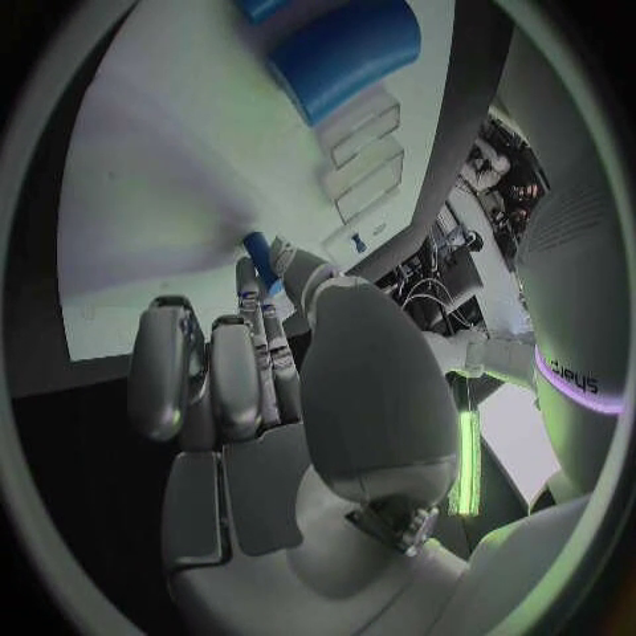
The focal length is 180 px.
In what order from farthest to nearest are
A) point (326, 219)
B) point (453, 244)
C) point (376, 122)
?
point (453, 244) → point (326, 219) → point (376, 122)

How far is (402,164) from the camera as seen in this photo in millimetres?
121

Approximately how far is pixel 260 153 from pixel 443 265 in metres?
1.717

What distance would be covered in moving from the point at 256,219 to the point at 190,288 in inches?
3.27

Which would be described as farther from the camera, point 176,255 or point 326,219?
point 326,219

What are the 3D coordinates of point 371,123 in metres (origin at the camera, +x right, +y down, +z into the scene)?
(0.037, -0.099, 0.086)

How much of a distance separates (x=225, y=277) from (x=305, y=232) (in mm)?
89

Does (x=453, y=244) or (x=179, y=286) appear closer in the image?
(x=179, y=286)

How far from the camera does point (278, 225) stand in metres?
0.149

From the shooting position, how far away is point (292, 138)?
87 mm

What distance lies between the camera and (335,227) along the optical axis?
199 millimetres

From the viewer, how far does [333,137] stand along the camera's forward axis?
9.4 cm

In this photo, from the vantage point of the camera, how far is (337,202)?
0.433 feet

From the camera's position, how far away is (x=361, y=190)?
0.136 metres

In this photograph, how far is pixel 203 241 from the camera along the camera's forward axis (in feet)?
0.371

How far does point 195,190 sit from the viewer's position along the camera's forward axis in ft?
0.260

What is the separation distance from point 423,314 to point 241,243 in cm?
164.9

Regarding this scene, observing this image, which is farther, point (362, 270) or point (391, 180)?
point (362, 270)

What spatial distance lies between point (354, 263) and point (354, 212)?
18.6 centimetres

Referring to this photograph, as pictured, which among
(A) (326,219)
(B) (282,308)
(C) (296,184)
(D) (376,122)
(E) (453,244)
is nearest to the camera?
(D) (376,122)

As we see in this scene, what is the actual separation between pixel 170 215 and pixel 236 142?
0.052 metres

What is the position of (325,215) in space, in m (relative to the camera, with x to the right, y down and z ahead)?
(0.011, -0.083, 0.171)

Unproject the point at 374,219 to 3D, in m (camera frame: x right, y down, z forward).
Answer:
(0.079, -0.102, 0.213)
